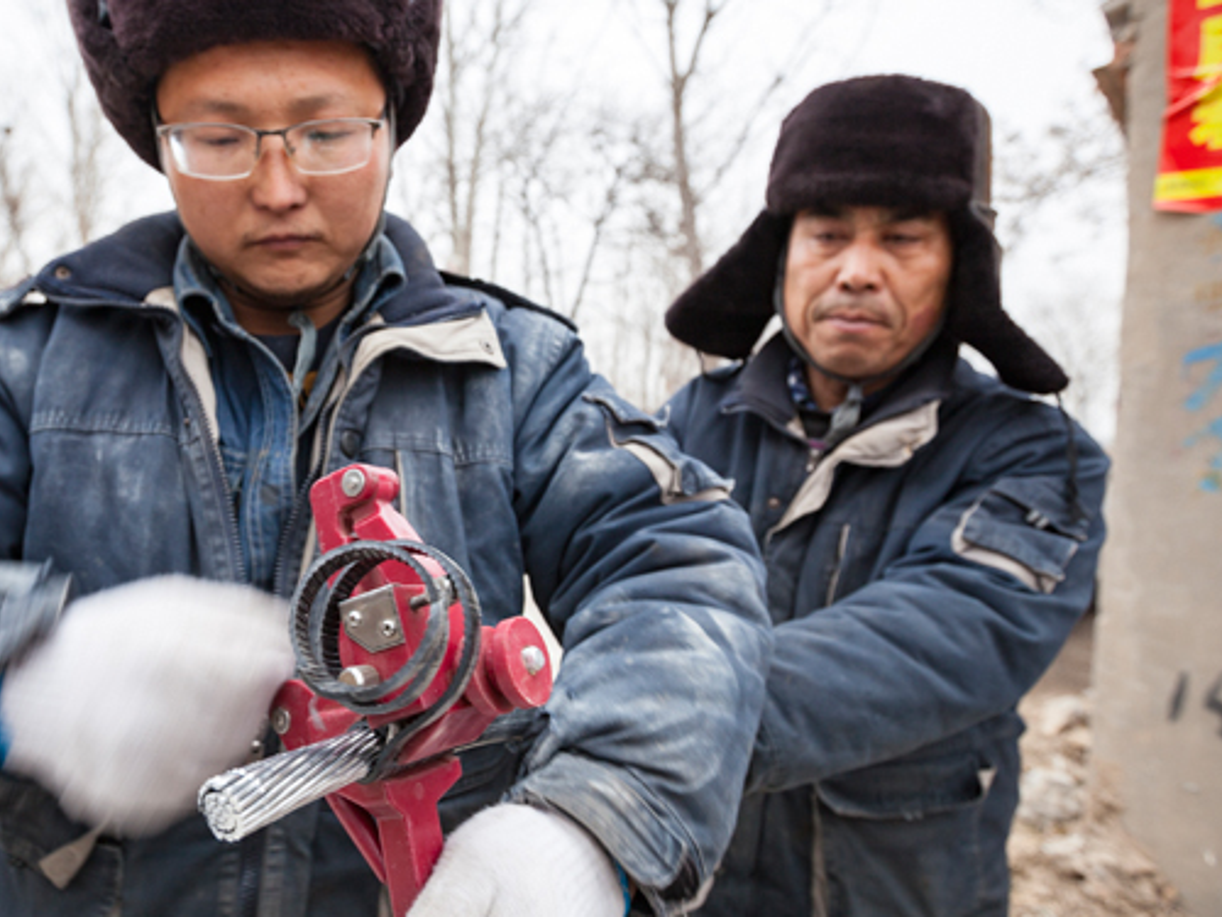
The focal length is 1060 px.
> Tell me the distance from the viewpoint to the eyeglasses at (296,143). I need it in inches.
28.0 in
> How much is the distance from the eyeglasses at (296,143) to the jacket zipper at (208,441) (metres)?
0.210 m
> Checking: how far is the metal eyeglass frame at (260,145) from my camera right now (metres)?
0.707 m
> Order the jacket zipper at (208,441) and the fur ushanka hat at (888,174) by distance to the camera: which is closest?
the jacket zipper
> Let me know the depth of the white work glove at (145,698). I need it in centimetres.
53.8 cm
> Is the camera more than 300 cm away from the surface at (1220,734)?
no
